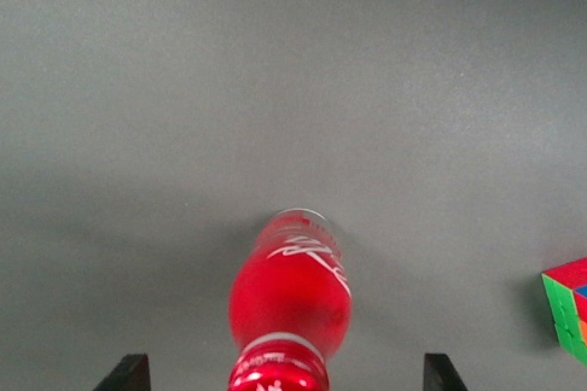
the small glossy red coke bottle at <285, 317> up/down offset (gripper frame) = up by 1.5 cm
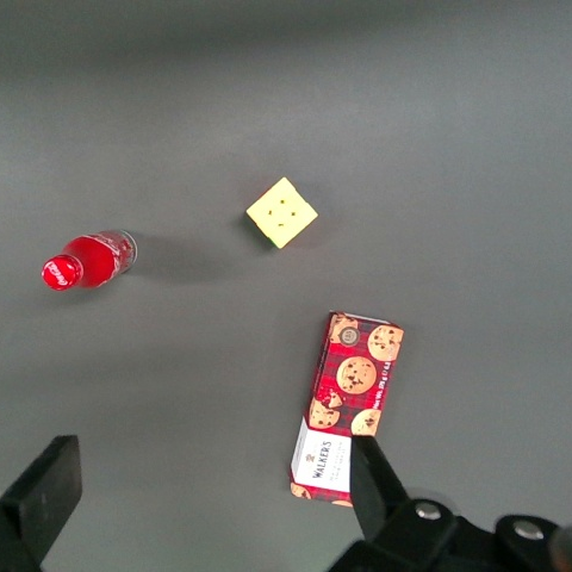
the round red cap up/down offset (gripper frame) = up by 3.6 cm
